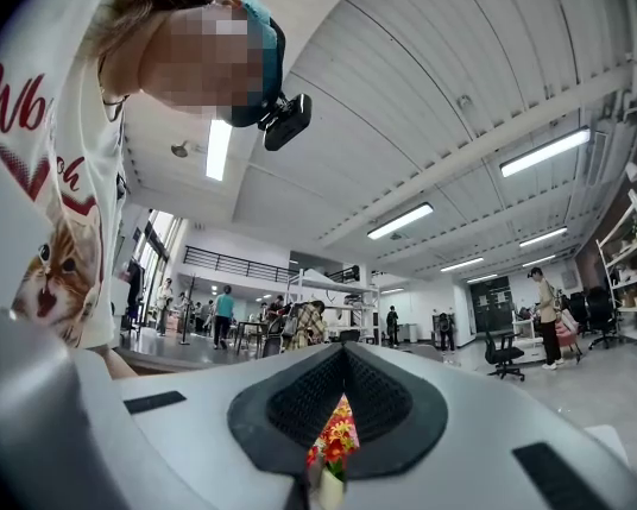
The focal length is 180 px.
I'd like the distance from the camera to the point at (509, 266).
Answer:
The camera is 352.7 centimetres from the point at (509, 266).
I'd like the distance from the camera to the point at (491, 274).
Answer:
The camera is 385.6 centimetres from the point at (491, 274).
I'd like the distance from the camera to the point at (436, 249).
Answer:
The camera is 413.3 centimetres from the point at (436, 249).
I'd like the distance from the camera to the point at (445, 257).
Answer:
The camera is 449.9 centimetres from the point at (445, 257).
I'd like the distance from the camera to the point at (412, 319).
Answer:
The camera is 452.5 centimetres from the point at (412, 319).
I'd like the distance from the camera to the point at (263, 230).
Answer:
The camera is 394.3 centimetres from the point at (263, 230).
